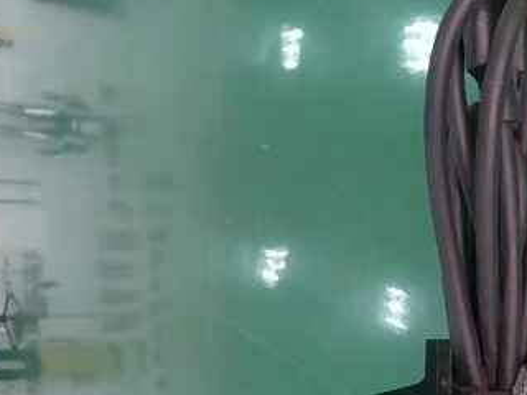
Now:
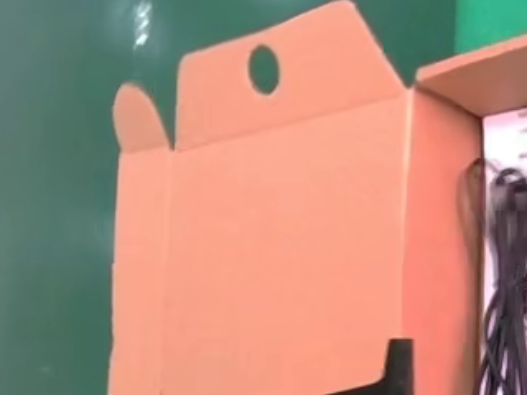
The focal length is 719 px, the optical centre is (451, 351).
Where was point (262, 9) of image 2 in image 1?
out of view
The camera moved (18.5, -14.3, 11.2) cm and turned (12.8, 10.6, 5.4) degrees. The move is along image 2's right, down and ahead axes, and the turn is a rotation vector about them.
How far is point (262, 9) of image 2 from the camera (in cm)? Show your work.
Match in image 1: out of view, so can't triangulate
Depth by eye ≈ 42.2 cm
